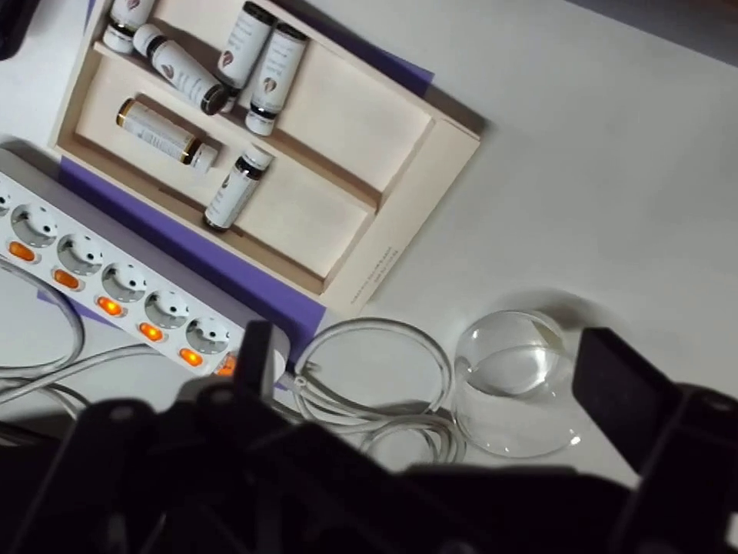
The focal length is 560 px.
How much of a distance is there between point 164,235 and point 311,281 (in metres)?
0.138

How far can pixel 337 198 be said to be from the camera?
1.539ft

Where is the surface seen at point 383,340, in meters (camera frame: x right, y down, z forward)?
(0.013, 0.060, 0.535)

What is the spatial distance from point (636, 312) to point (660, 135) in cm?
15.8

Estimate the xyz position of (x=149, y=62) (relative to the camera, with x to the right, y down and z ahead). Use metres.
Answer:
(-0.166, -0.162, 0.416)

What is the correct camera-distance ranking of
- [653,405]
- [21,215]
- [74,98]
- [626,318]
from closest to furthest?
[653,405] → [74,98] → [21,215] → [626,318]

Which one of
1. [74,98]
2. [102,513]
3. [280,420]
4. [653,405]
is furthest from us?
[74,98]

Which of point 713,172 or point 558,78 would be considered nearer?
point 558,78

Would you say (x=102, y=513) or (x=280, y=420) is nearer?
(x=102, y=513)

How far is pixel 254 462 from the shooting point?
3.67 inches

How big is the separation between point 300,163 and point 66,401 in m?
0.360

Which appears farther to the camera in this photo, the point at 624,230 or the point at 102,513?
the point at 624,230

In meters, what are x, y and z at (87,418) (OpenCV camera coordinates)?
(-0.053, 0.027, 0.102)

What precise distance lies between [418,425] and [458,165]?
0.259 metres

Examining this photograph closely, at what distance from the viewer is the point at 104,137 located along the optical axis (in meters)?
0.451

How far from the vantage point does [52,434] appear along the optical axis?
59.3 centimetres

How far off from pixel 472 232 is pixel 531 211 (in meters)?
0.050

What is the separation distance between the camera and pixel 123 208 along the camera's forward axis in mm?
479

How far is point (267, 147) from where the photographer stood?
1.412 feet

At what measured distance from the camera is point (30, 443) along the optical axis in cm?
58.0

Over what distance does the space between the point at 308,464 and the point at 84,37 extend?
16.42 inches

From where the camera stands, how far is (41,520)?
0.078 metres

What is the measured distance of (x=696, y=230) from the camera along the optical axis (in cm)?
49.3
